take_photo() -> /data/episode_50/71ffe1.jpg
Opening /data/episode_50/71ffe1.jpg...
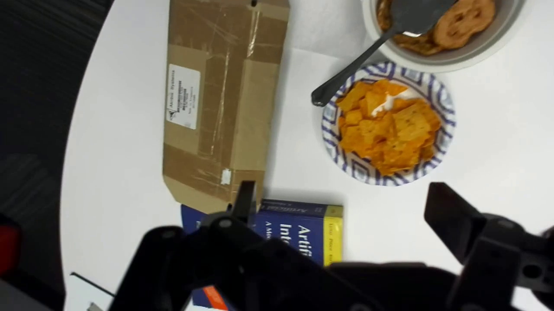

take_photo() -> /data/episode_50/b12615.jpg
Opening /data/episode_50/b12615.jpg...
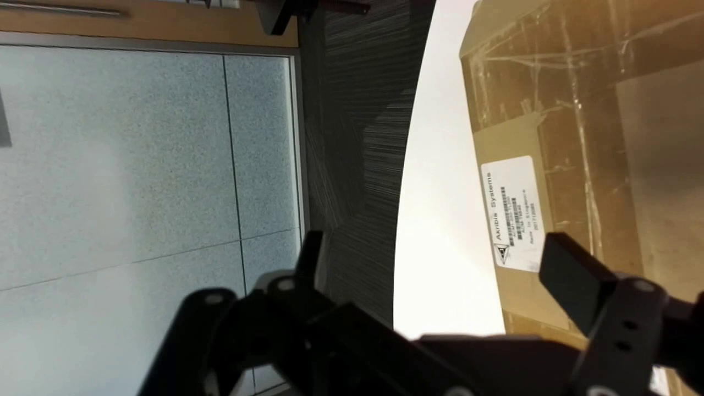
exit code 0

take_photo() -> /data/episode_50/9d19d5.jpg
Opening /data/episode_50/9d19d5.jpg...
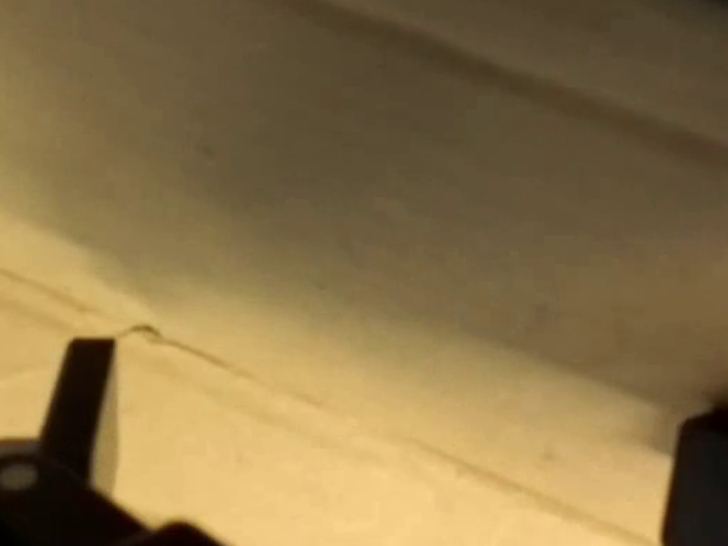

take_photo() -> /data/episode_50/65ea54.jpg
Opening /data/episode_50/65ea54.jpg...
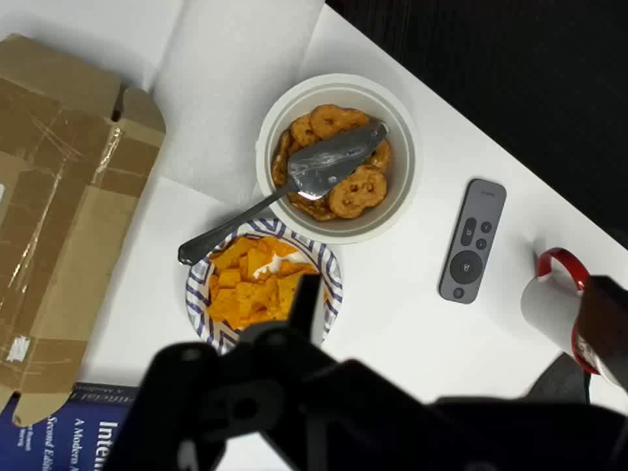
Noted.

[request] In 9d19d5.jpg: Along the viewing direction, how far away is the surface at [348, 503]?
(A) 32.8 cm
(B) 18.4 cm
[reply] B
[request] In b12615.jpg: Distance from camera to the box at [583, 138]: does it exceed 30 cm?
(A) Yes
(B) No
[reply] B
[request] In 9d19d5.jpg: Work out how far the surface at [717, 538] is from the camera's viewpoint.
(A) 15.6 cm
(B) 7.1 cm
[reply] A
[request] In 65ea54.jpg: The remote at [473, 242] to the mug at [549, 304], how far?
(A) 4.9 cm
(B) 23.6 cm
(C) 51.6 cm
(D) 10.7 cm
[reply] D
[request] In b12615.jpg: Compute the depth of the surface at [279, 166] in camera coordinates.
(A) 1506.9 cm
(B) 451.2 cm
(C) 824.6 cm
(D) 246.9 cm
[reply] D
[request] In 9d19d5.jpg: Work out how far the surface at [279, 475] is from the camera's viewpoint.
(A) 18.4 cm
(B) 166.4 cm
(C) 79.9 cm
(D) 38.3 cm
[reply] A
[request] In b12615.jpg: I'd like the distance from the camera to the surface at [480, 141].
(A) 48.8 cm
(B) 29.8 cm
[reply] B
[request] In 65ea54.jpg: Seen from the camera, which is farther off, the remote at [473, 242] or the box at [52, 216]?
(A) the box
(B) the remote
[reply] B
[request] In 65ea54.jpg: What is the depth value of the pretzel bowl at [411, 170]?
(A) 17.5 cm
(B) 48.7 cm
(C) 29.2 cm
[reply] B
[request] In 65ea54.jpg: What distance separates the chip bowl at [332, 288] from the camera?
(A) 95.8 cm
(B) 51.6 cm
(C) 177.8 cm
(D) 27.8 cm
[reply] B
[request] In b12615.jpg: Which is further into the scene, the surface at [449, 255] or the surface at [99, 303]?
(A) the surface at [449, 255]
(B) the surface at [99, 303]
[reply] B
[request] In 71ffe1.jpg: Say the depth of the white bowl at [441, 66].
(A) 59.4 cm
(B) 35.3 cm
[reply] B
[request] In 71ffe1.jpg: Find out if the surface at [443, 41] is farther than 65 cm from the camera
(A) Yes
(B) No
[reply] B
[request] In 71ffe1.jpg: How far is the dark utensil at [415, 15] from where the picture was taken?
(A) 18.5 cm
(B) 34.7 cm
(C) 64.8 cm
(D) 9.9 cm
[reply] B
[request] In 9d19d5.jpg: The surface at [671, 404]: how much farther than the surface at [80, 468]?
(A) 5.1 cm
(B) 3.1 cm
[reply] B
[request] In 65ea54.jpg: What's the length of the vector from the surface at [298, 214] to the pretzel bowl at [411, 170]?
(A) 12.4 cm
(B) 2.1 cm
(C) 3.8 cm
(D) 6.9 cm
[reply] A
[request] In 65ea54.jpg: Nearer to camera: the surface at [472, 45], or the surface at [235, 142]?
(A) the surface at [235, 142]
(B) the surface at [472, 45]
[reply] A
